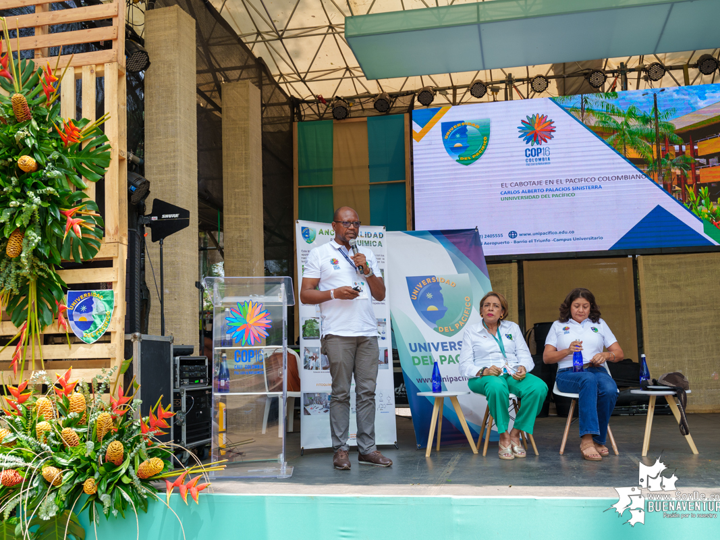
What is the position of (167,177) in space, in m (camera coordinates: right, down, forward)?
(-1.83, -0.88, 5.68)

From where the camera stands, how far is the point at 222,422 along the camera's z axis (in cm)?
343

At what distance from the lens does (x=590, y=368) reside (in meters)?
4.05

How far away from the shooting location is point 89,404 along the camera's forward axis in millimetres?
2540

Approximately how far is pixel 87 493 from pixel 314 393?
2279 millimetres

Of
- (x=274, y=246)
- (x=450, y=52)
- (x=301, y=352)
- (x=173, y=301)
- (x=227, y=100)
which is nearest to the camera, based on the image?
(x=301, y=352)

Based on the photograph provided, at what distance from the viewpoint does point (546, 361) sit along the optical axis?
13.6 feet

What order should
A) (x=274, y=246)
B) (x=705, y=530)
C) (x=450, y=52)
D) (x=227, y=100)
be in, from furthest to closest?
(x=274, y=246) → (x=227, y=100) → (x=450, y=52) → (x=705, y=530)

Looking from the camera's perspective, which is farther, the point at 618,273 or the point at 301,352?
the point at 618,273

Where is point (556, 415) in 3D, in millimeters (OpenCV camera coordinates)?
(2395, 1775, 7326)

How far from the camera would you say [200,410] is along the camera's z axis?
4.26m

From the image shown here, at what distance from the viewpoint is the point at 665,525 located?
82.0 inches

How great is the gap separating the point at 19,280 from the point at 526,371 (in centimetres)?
303

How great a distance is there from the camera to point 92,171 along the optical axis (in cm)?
279

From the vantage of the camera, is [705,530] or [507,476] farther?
[507,476]

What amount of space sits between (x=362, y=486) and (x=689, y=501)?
3.92ft

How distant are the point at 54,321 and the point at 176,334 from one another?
2.76m

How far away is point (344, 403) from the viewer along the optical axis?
142 inches

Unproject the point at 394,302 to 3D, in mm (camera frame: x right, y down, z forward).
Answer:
(273, 260, 4760)

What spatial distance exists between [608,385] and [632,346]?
4.72m

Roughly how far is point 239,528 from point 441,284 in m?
2.84

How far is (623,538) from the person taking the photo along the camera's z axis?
6.80 ft

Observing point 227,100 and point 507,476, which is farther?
point 227,100
